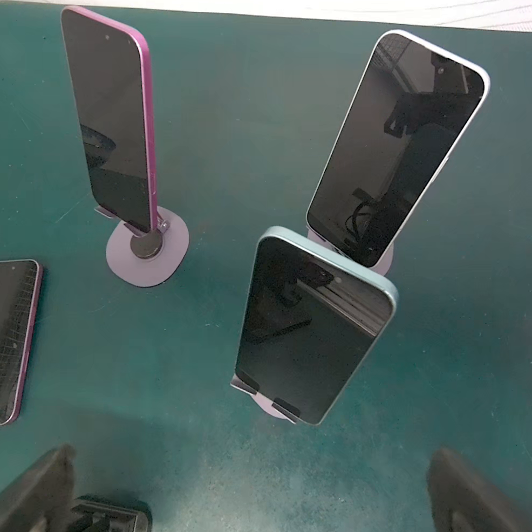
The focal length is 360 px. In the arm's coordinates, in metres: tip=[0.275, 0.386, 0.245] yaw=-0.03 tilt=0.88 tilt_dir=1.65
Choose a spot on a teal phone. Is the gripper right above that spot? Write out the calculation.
Teal phone: pixel (309, 330)
Spot straight below the gripper: (281, 445)
Offset right in the picture ≈ 0.023 m
Offset up in the picture ≈ 0.058 m
Picture right, in the arm's axes = (cos(yaw), sin(yaw)) = (cos(-0.03), sin(-0.03)) = (1.000, -0.030)
Picture up, in the arm's axes = (-sin(yaw), cos(yaw)) = (0.030, 1.000)
Move = offset right × picture right + offset up × picture up = 0.023 × (1.000, -0.030) + 0.058 × (0.030, 1.000) = (0.025, 0.057) m
Goal = tip + move = (0.275, 0.386) + (0.025, 0.057) = (0.300, 0.443) m
Length of the move = √(0.025² + 0.057²) = 0.062 m
Lined up (within 0.02 m)? 0.062 ≥ 0.02, so no
